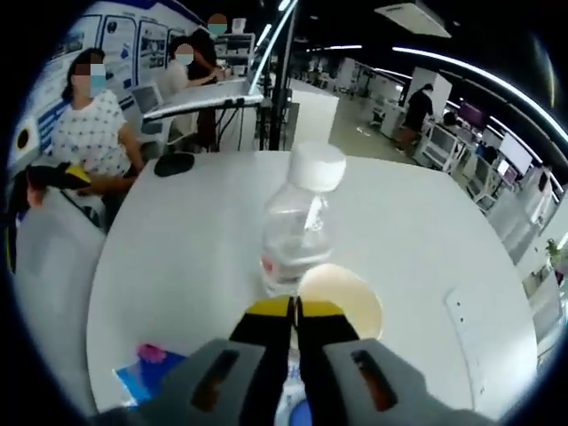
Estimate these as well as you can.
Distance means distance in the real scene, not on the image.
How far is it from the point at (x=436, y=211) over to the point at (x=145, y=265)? 64.2 centimetres.
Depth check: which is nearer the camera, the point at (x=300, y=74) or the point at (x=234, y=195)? The point at (x=234, y=195).
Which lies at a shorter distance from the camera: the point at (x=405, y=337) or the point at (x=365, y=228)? The point at (x=405, y=337).
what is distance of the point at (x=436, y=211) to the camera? 39.8 centimetres.
